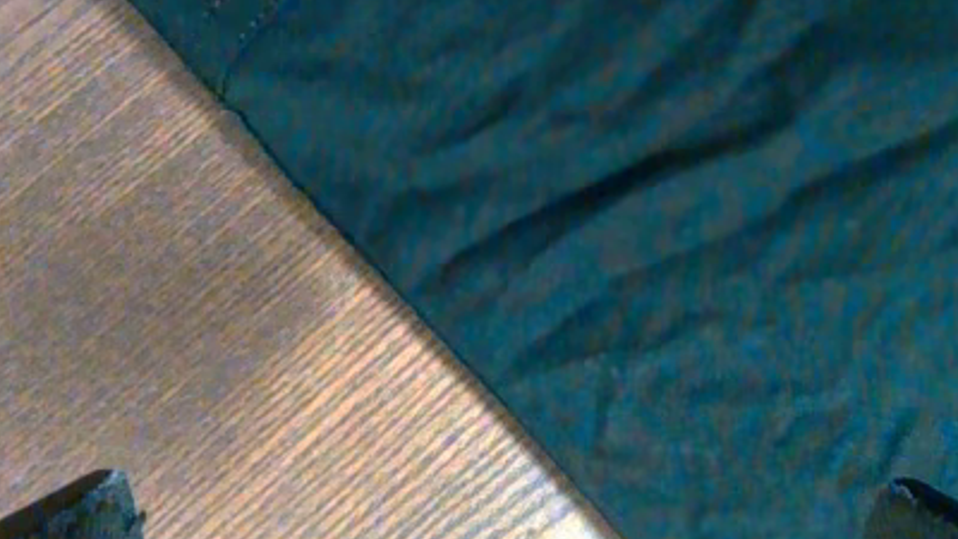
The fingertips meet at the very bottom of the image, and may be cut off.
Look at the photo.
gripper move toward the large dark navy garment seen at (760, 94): right by 6.8 centimeters, then up by 1.9 centimeters, then forward by 13.1 centimeters
